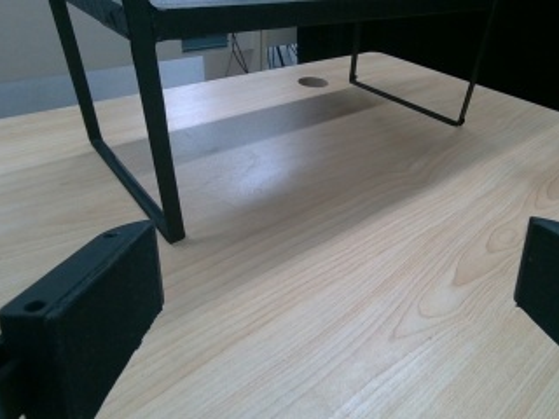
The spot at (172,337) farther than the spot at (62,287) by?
8.3 in.

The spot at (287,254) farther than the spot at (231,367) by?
3.8 in.

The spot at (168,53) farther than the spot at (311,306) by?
54.8 in.

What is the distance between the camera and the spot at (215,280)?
12.9 in.

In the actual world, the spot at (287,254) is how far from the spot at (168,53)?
63.3 in.

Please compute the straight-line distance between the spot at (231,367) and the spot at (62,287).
8.5 in.

